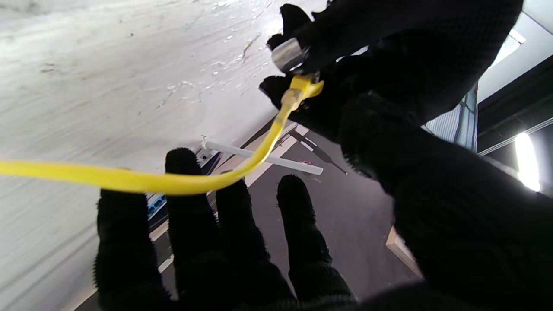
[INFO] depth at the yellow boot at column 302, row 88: 5 inches
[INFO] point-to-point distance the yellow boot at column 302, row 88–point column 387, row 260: 30 inches
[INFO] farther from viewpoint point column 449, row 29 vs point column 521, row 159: Point column 521, row 159
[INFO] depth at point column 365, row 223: 30 inches
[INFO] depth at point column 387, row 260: 28 inches
